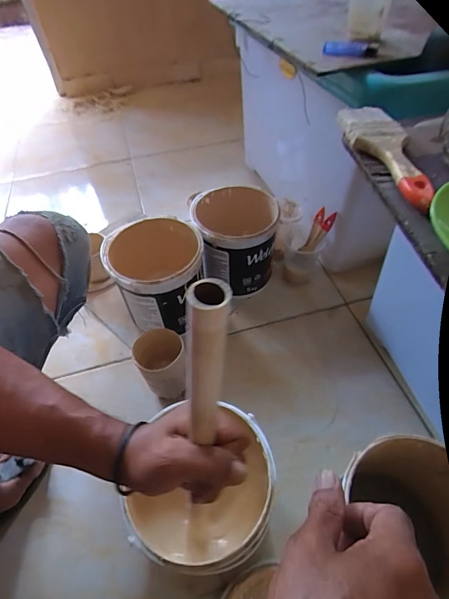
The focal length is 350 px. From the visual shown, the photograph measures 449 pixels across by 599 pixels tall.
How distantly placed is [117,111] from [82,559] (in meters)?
1.509

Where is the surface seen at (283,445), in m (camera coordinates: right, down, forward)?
(0.100, 0.248, 0.594)

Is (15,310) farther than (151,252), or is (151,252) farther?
(151,252)

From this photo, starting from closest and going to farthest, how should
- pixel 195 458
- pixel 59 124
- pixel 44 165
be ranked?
pixel 195 458 → pixel 44 165 → pixel 59 124

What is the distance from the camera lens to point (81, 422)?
30.3 centimetres

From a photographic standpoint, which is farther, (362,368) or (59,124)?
(59,124)

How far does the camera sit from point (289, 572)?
0.191m

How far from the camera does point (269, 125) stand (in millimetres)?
1131

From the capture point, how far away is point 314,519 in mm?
222

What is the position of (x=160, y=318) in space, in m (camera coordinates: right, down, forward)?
(-0.124, 0.036, 0.675)

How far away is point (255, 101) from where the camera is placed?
1.055 meters

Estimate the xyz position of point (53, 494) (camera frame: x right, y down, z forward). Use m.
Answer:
(-0.278, 0.317, 0.568)

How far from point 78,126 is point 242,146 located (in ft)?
2.314

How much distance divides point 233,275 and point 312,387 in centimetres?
27.5

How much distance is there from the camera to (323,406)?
64.8 cm

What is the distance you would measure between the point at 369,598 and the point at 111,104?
1.728 meters

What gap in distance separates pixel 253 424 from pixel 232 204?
512 mm

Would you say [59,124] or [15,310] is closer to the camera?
[15,310]

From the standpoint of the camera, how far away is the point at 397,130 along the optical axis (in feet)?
1.343

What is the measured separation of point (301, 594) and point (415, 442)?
1.061ft

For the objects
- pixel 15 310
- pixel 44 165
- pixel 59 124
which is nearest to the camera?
pixel 15 310

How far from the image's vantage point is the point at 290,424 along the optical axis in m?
0.620

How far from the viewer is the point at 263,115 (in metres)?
1.101
